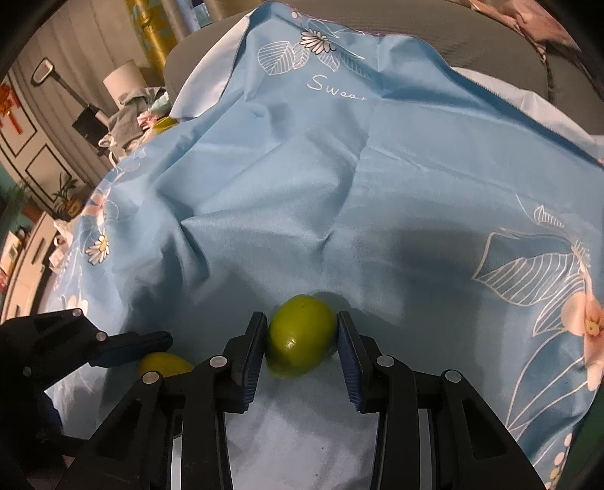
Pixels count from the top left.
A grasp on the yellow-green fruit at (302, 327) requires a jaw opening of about 1.2 inches.
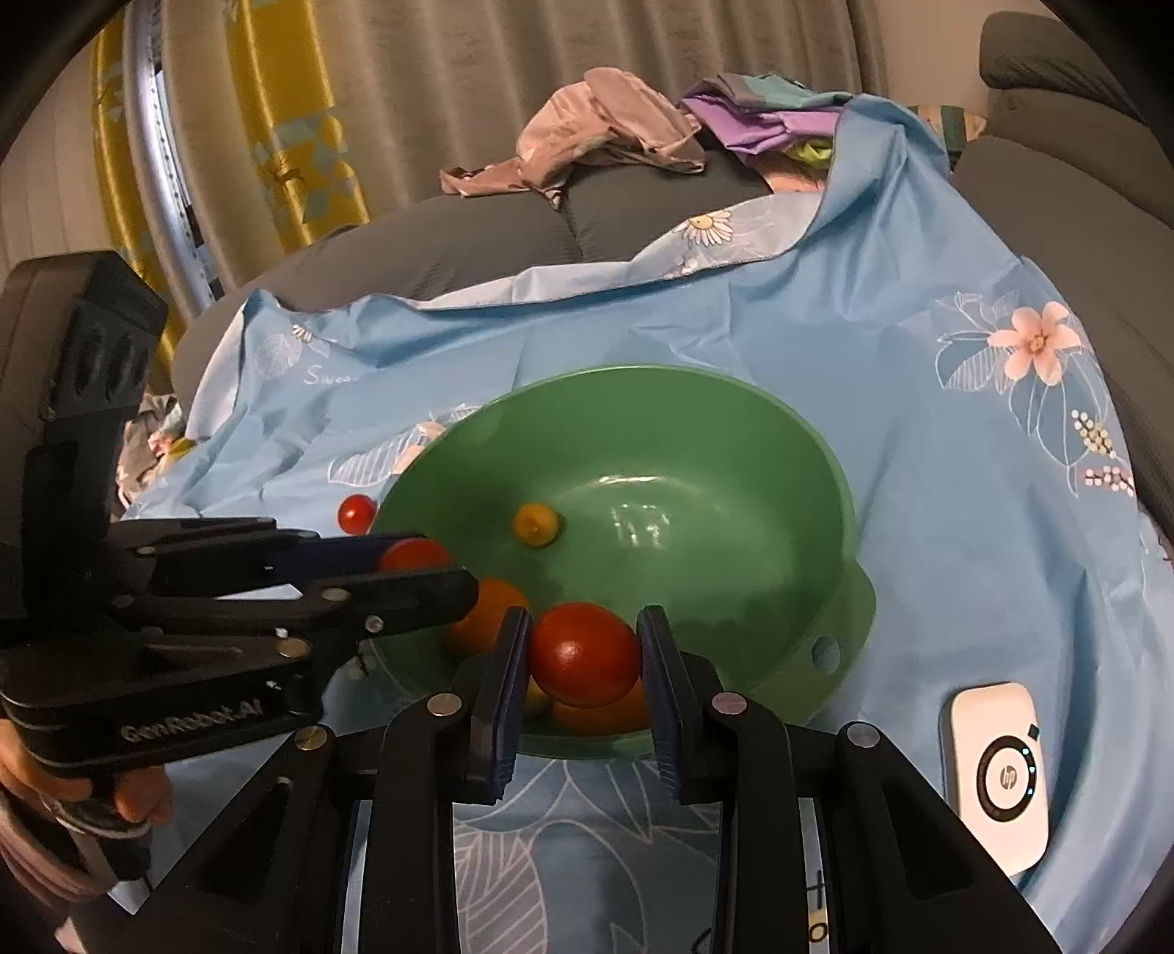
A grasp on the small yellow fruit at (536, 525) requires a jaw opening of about 1.1 inches.
